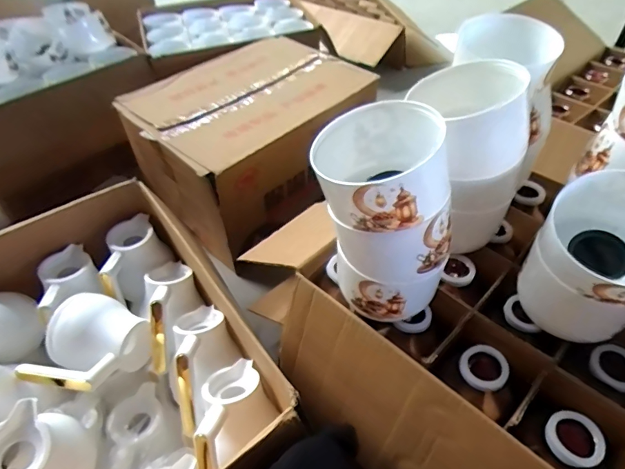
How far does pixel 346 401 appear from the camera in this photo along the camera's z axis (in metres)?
0.649

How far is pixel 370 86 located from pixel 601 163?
71.0 centimetres

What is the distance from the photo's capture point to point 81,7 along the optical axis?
1.435 m

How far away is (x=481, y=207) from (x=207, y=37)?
1309 millimetres

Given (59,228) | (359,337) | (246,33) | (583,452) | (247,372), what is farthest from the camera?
(246,33)

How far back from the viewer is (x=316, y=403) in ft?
2.220

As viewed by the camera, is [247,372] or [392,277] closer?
[392,277]

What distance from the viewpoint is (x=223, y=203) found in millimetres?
985

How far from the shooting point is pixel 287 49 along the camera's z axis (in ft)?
4.539

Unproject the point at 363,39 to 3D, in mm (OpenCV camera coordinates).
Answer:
(237, -909, 1954)

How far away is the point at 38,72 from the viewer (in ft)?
4.330

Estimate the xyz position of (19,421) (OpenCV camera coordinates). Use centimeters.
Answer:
(-40.2, 25.6, 57.5)

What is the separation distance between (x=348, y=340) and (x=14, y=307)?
0.606 m

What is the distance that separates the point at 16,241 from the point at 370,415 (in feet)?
2.325

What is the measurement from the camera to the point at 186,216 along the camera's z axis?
3.875ft

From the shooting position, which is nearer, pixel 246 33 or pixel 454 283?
pixel 454 283

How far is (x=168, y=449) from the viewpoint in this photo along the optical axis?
72.3 centimetres

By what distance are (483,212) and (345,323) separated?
0.251m

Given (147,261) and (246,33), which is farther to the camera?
(246,33)

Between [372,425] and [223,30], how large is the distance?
1.486 meters

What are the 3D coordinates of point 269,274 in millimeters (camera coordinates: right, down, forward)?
(-124, 116, 1206)

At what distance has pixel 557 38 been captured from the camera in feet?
1.918

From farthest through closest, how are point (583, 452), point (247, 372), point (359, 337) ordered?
1. point (247, 372)
2. point (359, 337)
3. point (583, 452)
